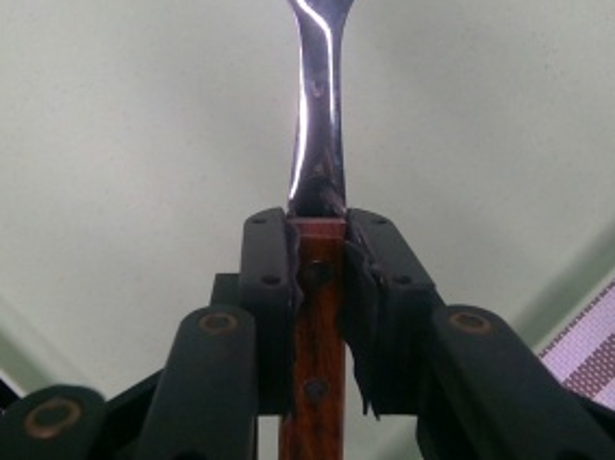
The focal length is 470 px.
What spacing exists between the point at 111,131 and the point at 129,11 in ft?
0.153

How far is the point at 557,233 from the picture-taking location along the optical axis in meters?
0.176

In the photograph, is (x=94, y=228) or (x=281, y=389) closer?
(x=281, y=389)

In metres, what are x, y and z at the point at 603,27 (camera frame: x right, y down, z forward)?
(0.104, -0.072, 0.172)

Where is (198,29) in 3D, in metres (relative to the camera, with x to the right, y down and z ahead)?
(-0.041, -0.077, 0.175)

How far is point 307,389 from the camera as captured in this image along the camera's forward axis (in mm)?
90

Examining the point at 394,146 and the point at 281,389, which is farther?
the point at 394,146

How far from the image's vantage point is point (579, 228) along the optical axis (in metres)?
0.176

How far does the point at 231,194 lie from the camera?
7.02 inches

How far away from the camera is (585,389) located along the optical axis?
0.183 meters

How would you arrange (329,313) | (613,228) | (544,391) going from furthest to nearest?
1. (613,228)
2. (329,313)
3. (544,391)

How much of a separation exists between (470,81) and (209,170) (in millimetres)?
101

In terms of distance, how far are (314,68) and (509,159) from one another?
11.0 centimetres

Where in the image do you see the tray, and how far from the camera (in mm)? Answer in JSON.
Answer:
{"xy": [33, 90], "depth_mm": 177}

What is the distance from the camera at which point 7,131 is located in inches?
7.00

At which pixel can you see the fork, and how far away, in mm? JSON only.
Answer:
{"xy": [324, 122], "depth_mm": 93}

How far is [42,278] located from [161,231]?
53mm

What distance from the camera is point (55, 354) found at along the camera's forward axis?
7.17 inches

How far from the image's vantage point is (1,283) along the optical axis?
0.593 ft
